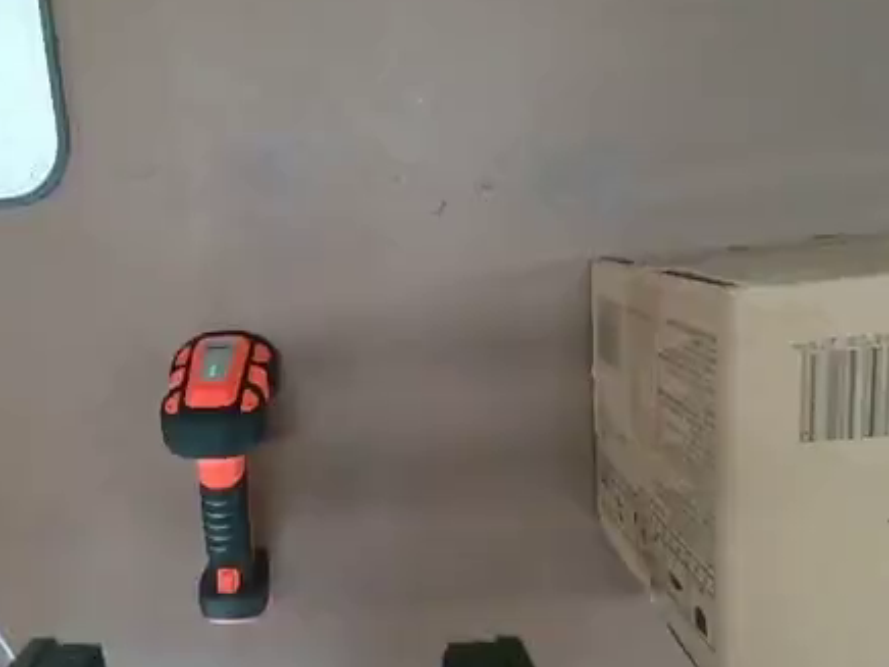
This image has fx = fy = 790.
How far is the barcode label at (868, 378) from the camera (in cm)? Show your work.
Actual size ~ 4.1 cm
Opposite edges: (866, 342), (873, 437)
Apparent size = sqrt((873 - 866)**2 + (437 - 342)**2) = 95 px
Depth = focal length * actual size / apparent size = 790 * 4.1 / 95 = 34.1 cm
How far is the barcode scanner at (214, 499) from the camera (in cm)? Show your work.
Actual size ~ 20.0 cm
Opposite edges: (209, 618), (223, 331)
Apparent size = sqrt((223 - 209)**2 + (618 - 331)**2) = 287 px
Depth = focal length * actual size / apparent size = 790 * 20.0 / 287 = 55.1 cm
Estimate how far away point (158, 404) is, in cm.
59.1
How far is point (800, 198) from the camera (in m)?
0.527
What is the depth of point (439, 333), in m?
0.565
